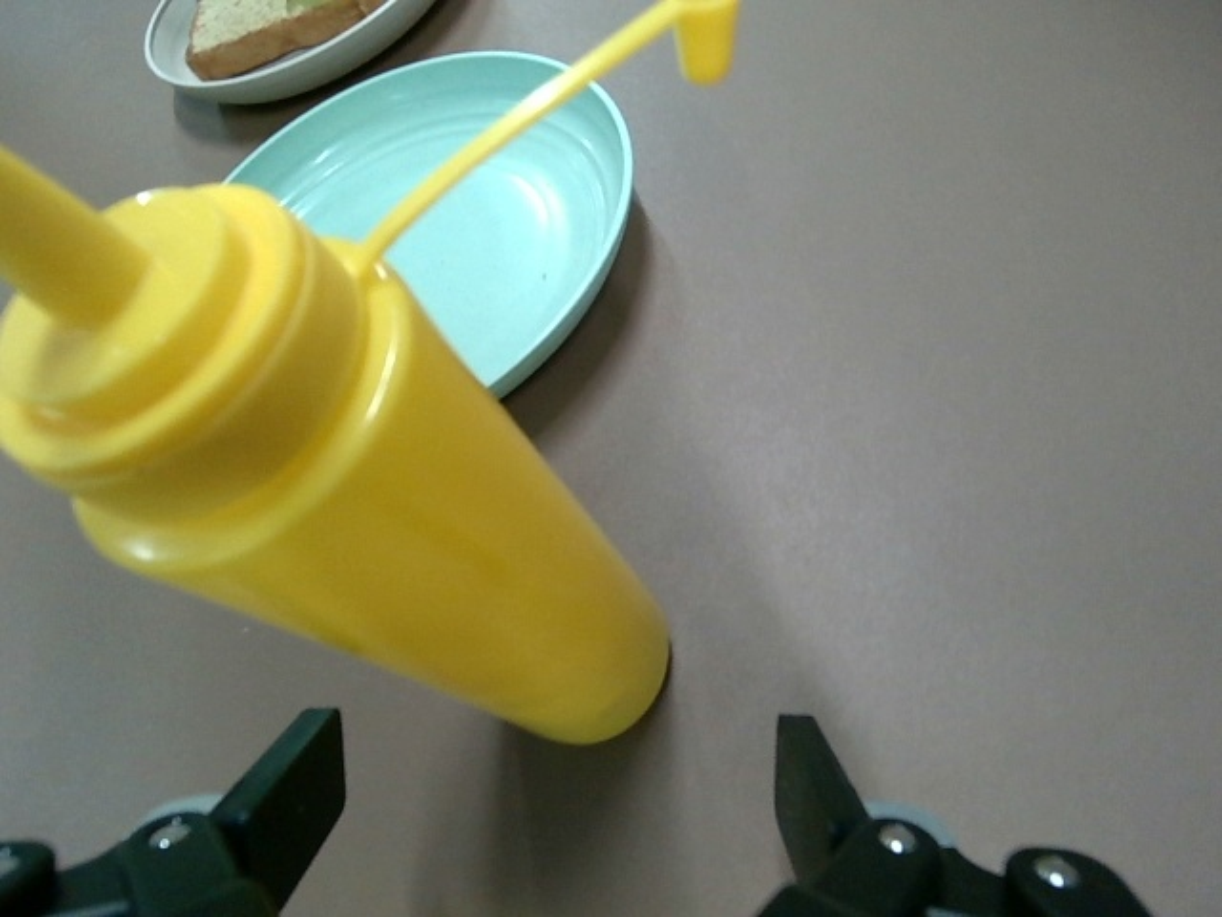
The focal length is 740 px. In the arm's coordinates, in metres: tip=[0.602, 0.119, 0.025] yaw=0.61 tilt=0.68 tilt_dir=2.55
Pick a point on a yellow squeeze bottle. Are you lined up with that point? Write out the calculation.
Yellow squeeze bottle: pixel (323, 459)
Where the gripper would land, going straight down: (567, 730)
Offset right in the image ≈ 0.012 m, after correcting for the viewing angle (in raw pixels, the point is left of the landing spot)
Offset up in the image ≈ 0.010 m
Image right, in the arm's axes = (cos(yaw), sin(yaw)) = (cos(0.61), sin(0.61)) = (0.820, 0.573)
Image up, in the arm's axes = (-sin(yaw), cos(yaw)) = (-0.573, 0.820)
Move = offset right × image right + offset up × image up = 0.012 × (0.820, 0.573) + 0.010 × (-0.573, 0.820) = (0.004, 0.015) m
Goal = tip + move = (0.602, 0.119) + (0.004, 0.015) = (0.606, 0.134) m
Length of the move = √(0.004² + 0.015²) = 0.016 m
Lined up (within 0.02 m)? 0.016 < 0.02, so yes
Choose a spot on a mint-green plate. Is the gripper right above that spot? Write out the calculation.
Mint-green plate: pixel (487, 220)
Where the gripper would land, going straight down: (567, 730)
Offset right in the image ≈ -0.044 m
Offset up in the image ≈ 0.198 m
Image right, in the arm's axes = (cos(yaw), sin(yaw)) = (cos(0.61), sin(0.61)) = (0.820, 0.573)
Image up, in the arm's axes = (-sin(yaw), cos(yaw)) = (-0.573, 0.820)
Move = offset right × image right + offset up × image up = -0.044 × (0.820, 0.573) + 0.198 × (-0.573, 0.820) = (-0.150, 0.137) m
Goal = tip + move = (0.602, 0.119) + (-0.150, 0.137) = (0.452, 0.256) m
Length of the move = √((-0.150)² + 0.137²) = 0.203 m
Lined up (within 0.02 m)? 0.203 ≥ 0.02, so no
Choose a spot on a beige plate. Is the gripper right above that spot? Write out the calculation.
Beige plate: pixel (289, 81)
Where the gripper would land, going straight down: (567, 730)
Offset right in the image ≈ -0.154 m
Offset up in the image ≈ 0.317 m
Image right, in the arm's axes = (cos(yaw), sin(yaw)) = (cos(0.61), sin(0.61)) = (0.820, 0.573)
Image up, in the arm's axes = (-sin(yaw), cos(yaw)) = (-0.573, 0.820)
Move = offset right × image right + offset up × image up = -0.154 × (0.820, 0.573) + 0.317 × (-0.573, 0.820) = (-0.308, 0.172) m
Goal = tip + move = (0.602, 0.119) + (-0.308, 0.172) = (0.294, 0.291) m
Length of the move = √((-0.308)² + 0.172²) = 0.353 m
Lined up (within 0.02 m)? 0.353 ≥ 0.02, so no
